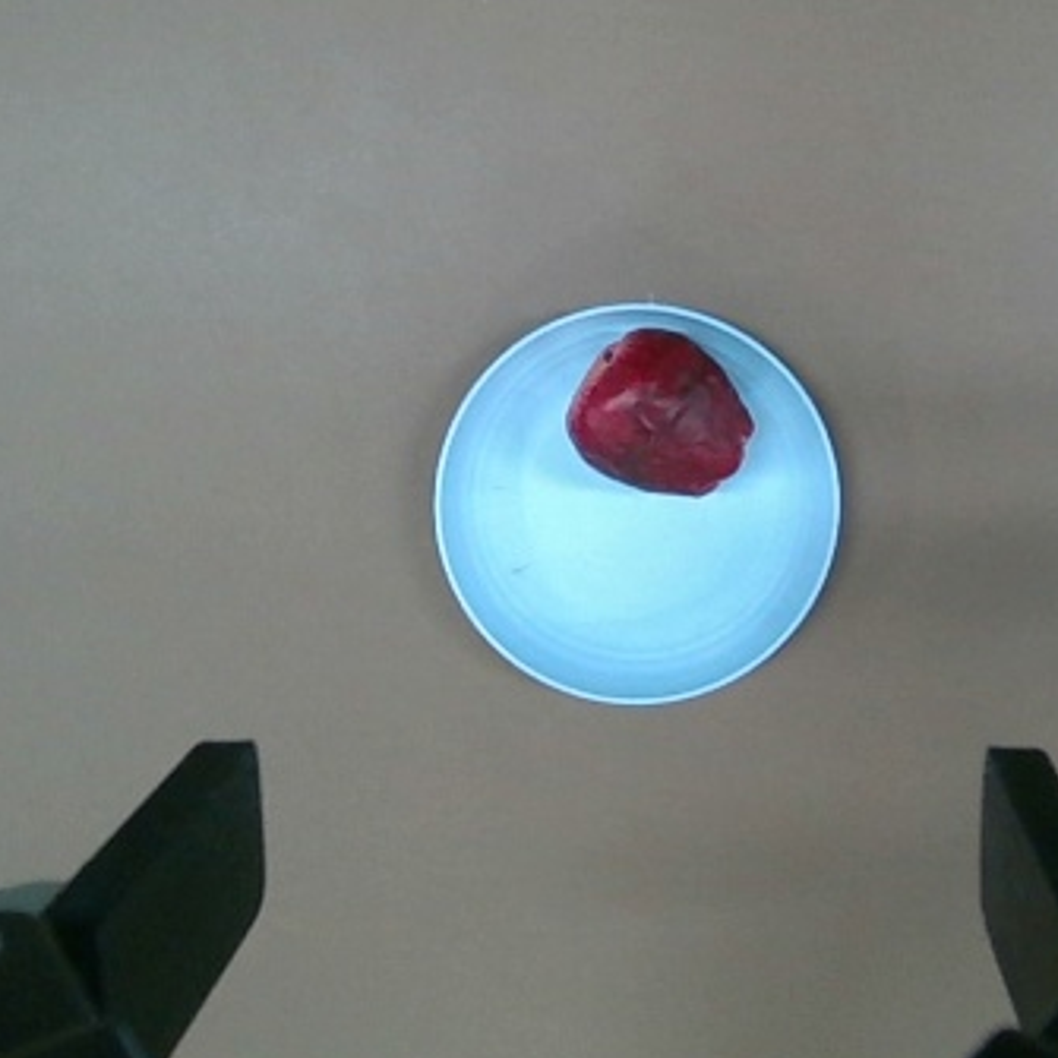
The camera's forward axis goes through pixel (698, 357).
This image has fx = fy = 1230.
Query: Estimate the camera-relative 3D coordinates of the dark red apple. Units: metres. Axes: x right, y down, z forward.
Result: [-0.018, 0.025, 0.537]
